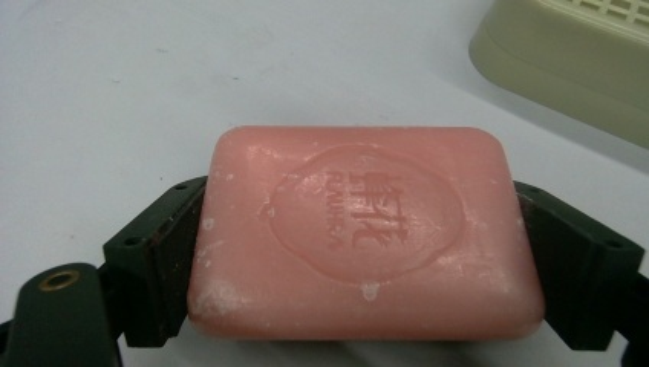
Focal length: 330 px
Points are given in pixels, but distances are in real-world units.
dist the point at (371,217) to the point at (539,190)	0.046 m
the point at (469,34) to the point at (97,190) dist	0.159 m
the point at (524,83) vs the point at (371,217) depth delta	0.054 m
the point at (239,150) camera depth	0.078 m
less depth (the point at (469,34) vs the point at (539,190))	The point at (539,190)
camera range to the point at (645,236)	0.103 m
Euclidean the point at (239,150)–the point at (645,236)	0.125 m
